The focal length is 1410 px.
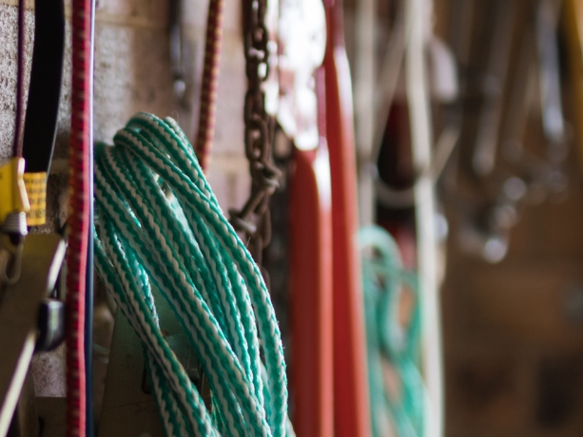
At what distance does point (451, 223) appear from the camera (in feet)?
7.67

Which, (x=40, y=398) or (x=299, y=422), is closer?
(x=40, y=398)

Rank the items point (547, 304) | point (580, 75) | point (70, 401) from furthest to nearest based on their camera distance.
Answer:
point (547, 304)
point (580, 75)
point (70, 401)

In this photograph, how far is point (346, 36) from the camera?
68.7 inches

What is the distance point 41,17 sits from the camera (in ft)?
2.98

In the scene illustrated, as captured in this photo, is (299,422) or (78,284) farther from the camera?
(299,422)

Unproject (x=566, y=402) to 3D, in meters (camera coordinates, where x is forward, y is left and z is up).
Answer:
(2.49, -0.46, -0.31)

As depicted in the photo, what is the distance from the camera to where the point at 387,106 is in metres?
1.74

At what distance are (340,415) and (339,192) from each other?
0.20 meters

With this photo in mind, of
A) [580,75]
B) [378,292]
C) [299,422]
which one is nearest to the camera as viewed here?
[299,422]

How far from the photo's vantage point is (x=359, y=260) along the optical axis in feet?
4.32

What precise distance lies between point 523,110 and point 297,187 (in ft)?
3.10

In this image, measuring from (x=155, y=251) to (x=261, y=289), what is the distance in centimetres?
8

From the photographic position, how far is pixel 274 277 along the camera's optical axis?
131 cm

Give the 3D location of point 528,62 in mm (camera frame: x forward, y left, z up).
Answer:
(2121, -335, 225)

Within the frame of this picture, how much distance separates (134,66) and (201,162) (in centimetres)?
14

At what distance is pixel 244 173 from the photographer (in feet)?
4.70

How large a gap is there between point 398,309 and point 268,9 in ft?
2.78

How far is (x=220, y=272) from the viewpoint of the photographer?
982 millimetres

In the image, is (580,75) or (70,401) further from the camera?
(580,75)

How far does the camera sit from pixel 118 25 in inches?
46.1

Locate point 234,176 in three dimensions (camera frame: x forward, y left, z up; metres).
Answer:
(1.40, 0.06, 0.04)

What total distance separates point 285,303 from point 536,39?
916 mm
